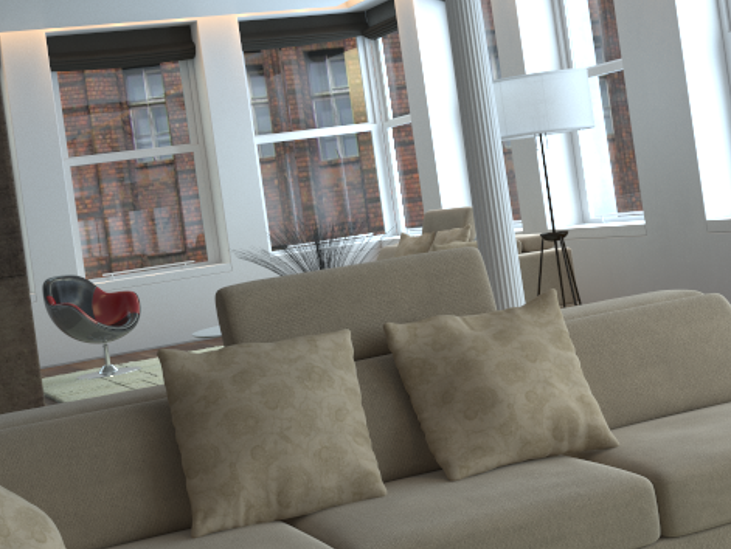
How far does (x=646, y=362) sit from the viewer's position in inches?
156

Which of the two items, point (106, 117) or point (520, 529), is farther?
point (106, 117)

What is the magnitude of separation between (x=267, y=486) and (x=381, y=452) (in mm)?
385

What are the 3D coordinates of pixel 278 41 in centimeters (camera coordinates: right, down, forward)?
(-86, -230, 1349)

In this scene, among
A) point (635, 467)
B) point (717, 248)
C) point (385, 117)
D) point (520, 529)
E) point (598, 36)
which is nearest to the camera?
point (520, 529)

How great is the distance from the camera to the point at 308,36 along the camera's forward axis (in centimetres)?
1360

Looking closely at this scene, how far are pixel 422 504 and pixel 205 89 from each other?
401 inches

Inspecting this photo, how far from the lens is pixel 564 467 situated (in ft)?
11.4

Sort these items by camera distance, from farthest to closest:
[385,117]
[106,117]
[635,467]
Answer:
[385,117] > [106,117] > [635,467]

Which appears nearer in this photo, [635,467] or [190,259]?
[635,467]

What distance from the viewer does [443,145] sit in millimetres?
12261

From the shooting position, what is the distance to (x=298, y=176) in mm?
13715

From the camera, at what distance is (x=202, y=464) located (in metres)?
3.35

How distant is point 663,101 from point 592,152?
1564 mm

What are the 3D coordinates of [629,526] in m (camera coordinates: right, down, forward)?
(0.62, 0.59, 3.27)

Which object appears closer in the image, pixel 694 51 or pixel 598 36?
pixel 694 51

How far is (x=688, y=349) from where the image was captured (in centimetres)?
402

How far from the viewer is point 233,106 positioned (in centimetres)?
1313

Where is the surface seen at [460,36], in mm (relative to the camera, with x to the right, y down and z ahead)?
(431, -1086, 6207)

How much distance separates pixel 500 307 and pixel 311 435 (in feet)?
9.72

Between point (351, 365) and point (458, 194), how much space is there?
28.9 feet

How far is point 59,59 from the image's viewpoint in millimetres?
12689

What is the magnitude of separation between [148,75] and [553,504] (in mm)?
10577
